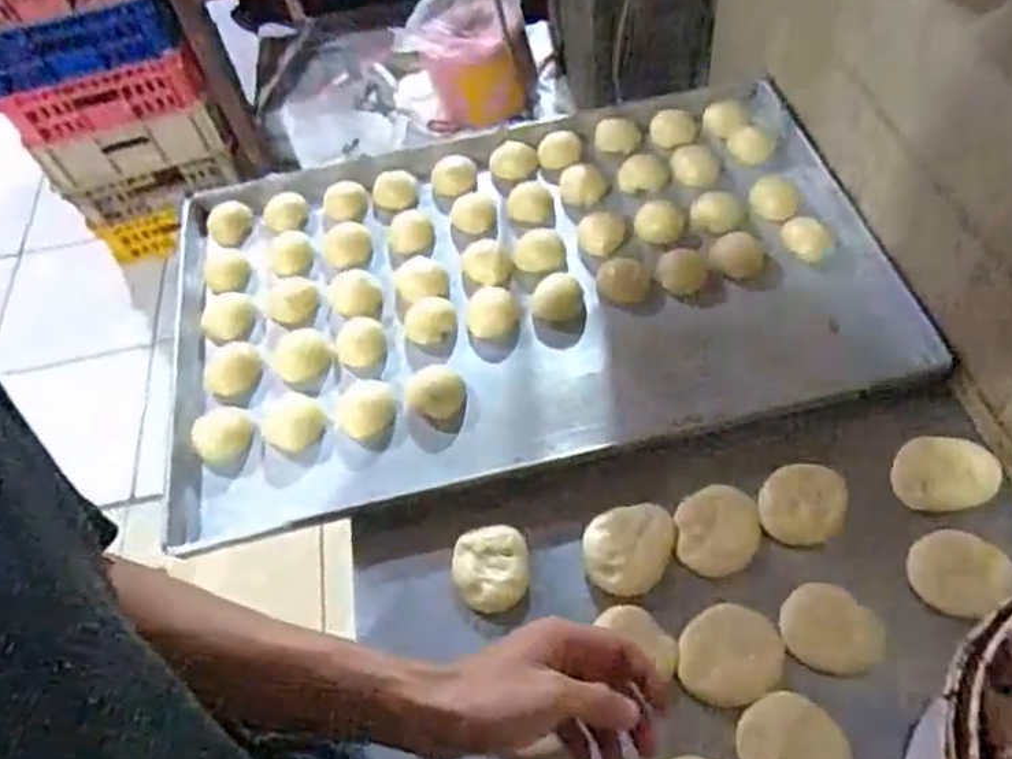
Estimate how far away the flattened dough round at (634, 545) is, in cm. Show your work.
Edge pixels: (628, 505), (628, 600)
True size ≈ 7.7 cm
Size in pixels = 600 − 505 = 95 px
Focal length ≈ 780 px
Distance = focal length × true size / size in pixels = 780 × 7.7 / 95 = 63.2 cm
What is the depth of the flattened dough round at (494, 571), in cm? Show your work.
Edge pixels: (491, 525), (491, 617)
True size ≈ 7.6 cm
Size in pixels = 617 − 525 = 92 px
Distance = focal length × true size / size in pixels = 780 × 7.6 / 92 = 64.4 cm
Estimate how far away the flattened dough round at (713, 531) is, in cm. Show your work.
Edge pixels: (718, 484), (718, 578)
True size ≈ 7.9 cm
Size in pixels = 578 − 484 = 94 px
Distance = focal length × true size / size in pixels = 780 × 7.9 / 94 = 65.6 cm
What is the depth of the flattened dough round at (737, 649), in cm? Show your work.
Edge pixels: (678, 655), (786, 655)
True size ≈ 8.2 cm
Size in pixels = 786 − 678 = 108 px
Distance = focal length × true size / size in pixels = 780 × 8.2 / 108 = 59.2 cm
